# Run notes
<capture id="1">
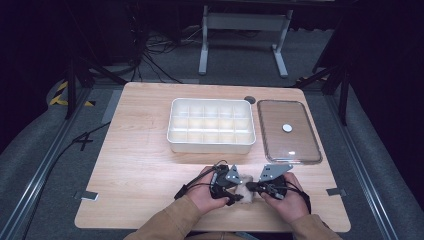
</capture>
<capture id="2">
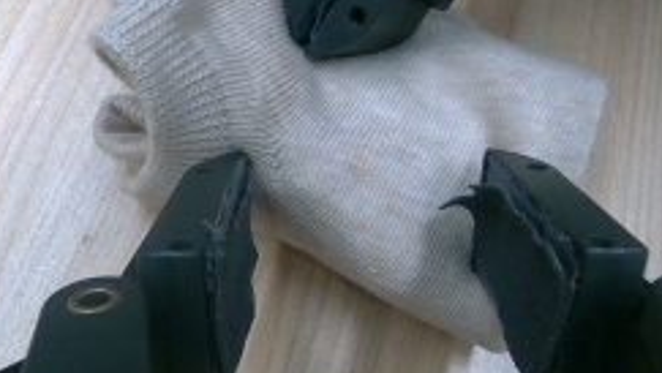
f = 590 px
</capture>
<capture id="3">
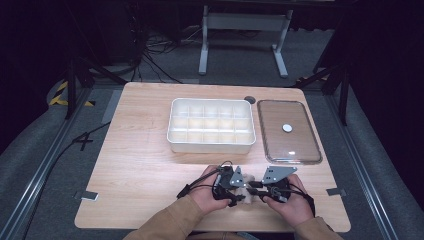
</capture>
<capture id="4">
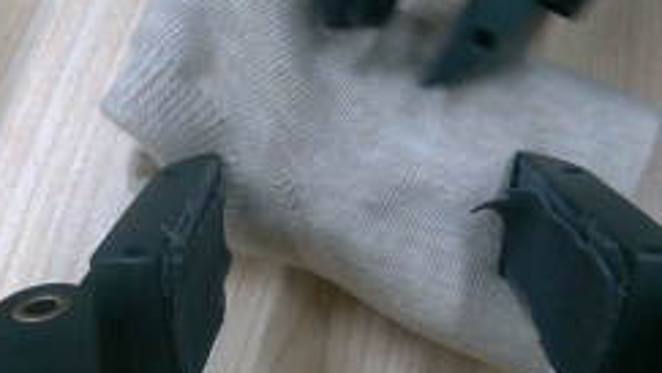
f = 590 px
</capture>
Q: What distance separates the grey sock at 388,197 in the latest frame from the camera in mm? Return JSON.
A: {"value_mm": 90}
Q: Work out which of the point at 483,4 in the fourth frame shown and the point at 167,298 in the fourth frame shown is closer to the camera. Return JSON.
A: {"value": "point at 167,298 in the fourth frame shown"}
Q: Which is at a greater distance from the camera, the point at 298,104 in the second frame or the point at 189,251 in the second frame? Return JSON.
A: {"value": "point at 298,104 in the second frame"}
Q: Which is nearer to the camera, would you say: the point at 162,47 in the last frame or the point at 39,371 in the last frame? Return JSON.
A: {"value": "point at 39,371 in the last frame"}
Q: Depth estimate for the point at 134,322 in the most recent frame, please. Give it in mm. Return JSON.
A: {"value_mm": 63}
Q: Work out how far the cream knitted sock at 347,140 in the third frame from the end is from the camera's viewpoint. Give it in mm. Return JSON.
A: {"value_mm": 93}
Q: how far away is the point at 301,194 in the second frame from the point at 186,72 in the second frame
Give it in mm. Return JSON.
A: {"value_mm": 25}
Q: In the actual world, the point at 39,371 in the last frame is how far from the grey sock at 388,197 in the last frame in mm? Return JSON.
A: {"value_mm": 54}
